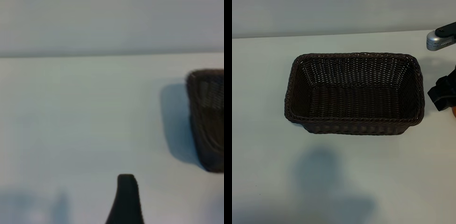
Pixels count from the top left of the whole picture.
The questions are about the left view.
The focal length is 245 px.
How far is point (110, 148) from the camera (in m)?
0.469
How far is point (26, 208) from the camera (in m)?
0.402
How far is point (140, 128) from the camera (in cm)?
49.7
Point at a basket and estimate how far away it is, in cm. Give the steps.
Pixel: (219, 119)
Endpoints: (214, 69), (214, 172)
Apparent span = 172 - 69 = 103 px
Actual span ≈ 19.8 cm
Distance = focal length × actual span / apparent span = 245 × 19.8 / 103 = 47.1 cm
